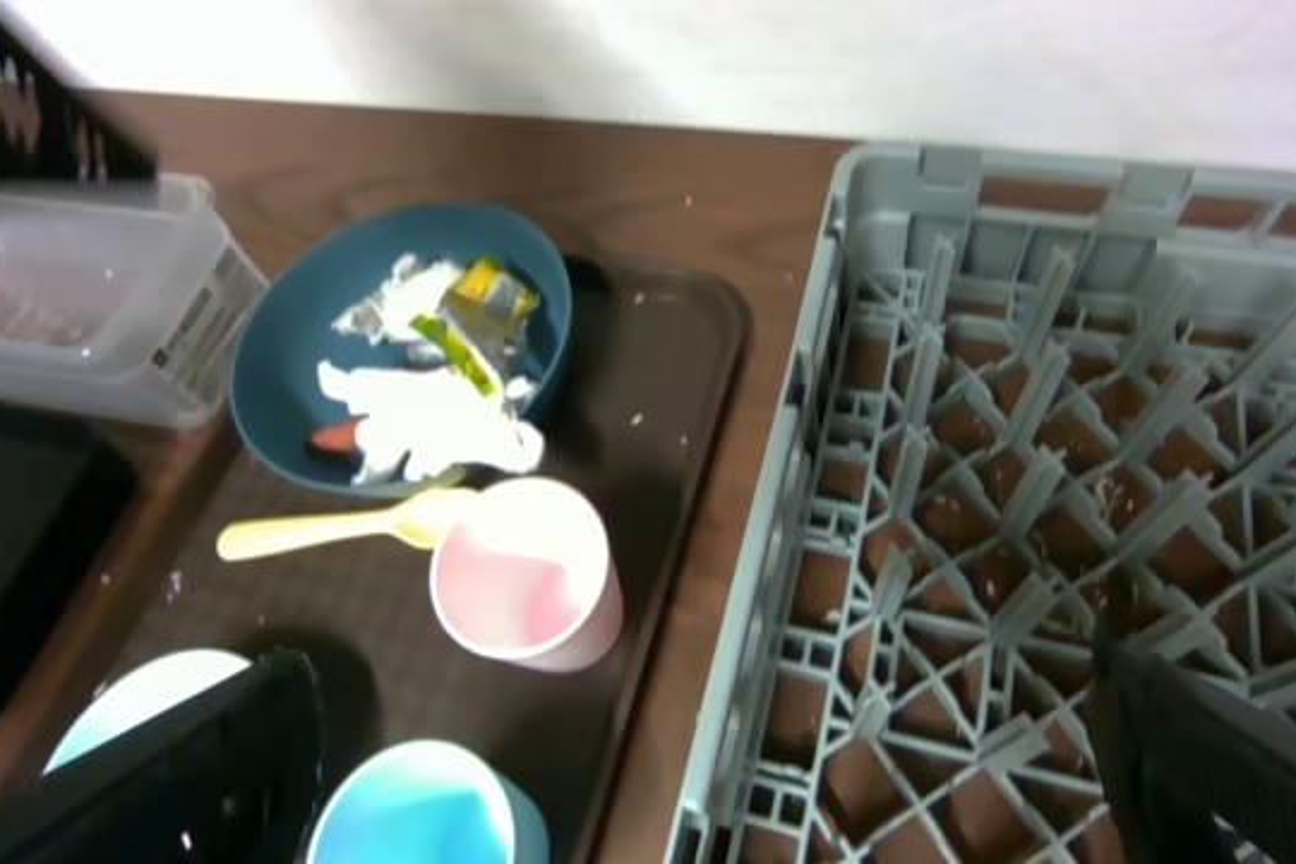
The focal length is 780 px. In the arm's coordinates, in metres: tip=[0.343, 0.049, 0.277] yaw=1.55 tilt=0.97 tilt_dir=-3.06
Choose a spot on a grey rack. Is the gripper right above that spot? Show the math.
Grey rack: pixel (1124, 375)
Going straight down, the gripper lands at: (782, 840)
Gap right in the picture ≈ 0.192 m
Gap up in the picture ≈ 0.218 m
Picture right, in the arm's axes = (cos(yaw), sin(yaw)) = (cos(1.55), sin(1.55)) = (0.021, 1.000)
Picture up, in the arm's axes = (-sin(yaw), cos(yaw)) = (-1.000, 0.021)
Move = gap right · picture right + gap up · picture up = 0.192 · (0.021, 1.000) + 0.218 · (-1.000, 0.021) = (-0.214, 0.197) m
Goal = tip + move = (0.343, 0.049) + (-0.214, 0.197) = (0.129, 0.246) m
Length of the move = √((-0.214)² + 0.197²) = 0.291 m
Lined up (within 0.02 m)? 0.291 ≥ 0.02, so no
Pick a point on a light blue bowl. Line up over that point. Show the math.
Light blue bowl: pixel (421, 807)
Going straight down, the gripper lands at: (782, 840)
Gap right in the picture ≈ -0.150 m
Gap up in the picture ≈ 0.011 m
Picture right, in the arm's axes = (cos(yaw), sin(yaw)) = (cos(1.55), sin(1.55)) = (0.021, 1.000)
Picture up, in the arm's axes = (-sin(yaw), cos(yaw)) = (-1.000, 0.021)
Move = gap right · picture right + gap up · picture up = -0.150 · (0.021, 1.000) + 0.011 · (-1.000, 0.021) = (-0.014, -0.150) m
Goal = tip + move = (0.343, 0.049) + (-0.014, -0.150) = (0.329, -0.101) m
Length of the move = √((-0.014)² + (-0.150)²) = 0.151 m
Already lined up (within 0.02 m)? 0.151 ≥ 0.02, so no
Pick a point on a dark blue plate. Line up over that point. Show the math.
Dark blue plate: pixel (459, 231)
Going straight down, the gripper lands at: (782, 840)
Gap right in the picture ≈ -0.178 m
Gap up in the picture ≈ 0.330 m
Picture right, in the arm's axes = (cos(yaw), sin(yaw)) = (cos(1.55), sin(1.55)) = (0.021, 1.000)
Picture up, in the arm's axes = (-sin(yaw), cos(yaw)) = (-1.000, 0.021)
Move = gap right · picture right + gap up · picture up = -0.178 · (0.021, 1.000) + 0.330 · (-1.000, 0.021) = (-0.334, -0.171) m
Goal = tip + move = (0.343, 0.049) + (-0.334, -0.171) = (0.009, -0.122) m
Length of the move = √((-0.334)² + (-0.171)²) = 0.375 m
Already lined up (within 0.02 m)? 0.375 ≥ 0.02, so no
